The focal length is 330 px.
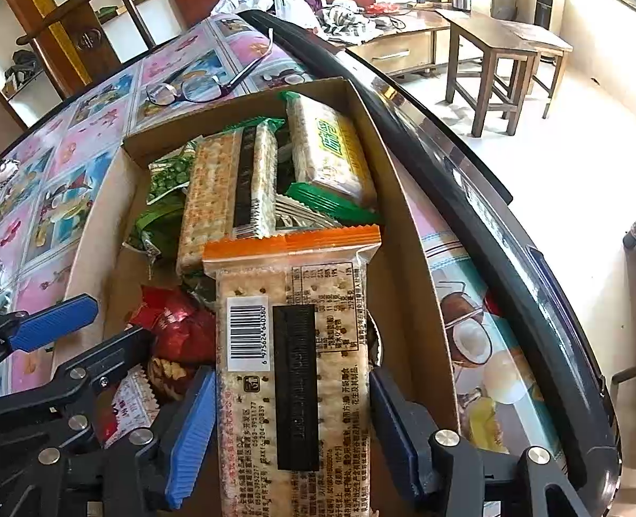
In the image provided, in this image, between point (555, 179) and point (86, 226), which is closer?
point (86, 226)

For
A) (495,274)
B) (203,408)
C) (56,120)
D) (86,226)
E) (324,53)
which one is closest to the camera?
(203,408)

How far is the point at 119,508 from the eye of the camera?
0.042 metres

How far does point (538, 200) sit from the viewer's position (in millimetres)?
1089

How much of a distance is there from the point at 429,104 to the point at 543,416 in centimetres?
163.6

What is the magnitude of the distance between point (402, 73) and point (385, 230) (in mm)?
1704

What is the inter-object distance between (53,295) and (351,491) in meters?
0.276

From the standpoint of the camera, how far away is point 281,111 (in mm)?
242

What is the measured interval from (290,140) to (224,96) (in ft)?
0.583

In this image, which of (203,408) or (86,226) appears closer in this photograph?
(203,408)

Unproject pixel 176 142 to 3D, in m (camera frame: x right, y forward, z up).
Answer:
(-0.120, 0.253, 0.103)

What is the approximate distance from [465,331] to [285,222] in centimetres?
10.7

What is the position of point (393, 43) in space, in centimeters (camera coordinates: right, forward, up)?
(39.4, 134.7, 107.1)

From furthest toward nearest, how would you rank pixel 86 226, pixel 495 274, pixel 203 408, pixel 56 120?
pixel 56 120
pixel 86 226
pixel 495 274
pixel 203 408

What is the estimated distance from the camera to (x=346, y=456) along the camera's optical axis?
0.095 metres

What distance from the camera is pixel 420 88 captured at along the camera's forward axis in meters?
1.529

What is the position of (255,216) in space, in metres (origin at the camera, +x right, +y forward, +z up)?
(-0.028, 0.148, 0.020)

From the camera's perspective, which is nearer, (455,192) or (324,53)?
(455,192)

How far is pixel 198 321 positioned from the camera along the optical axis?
0.145 metres

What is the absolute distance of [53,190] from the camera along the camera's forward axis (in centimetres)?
30.3

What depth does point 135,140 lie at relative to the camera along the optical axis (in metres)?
0.243

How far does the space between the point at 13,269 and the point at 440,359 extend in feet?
1.323

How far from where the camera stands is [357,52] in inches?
51.80
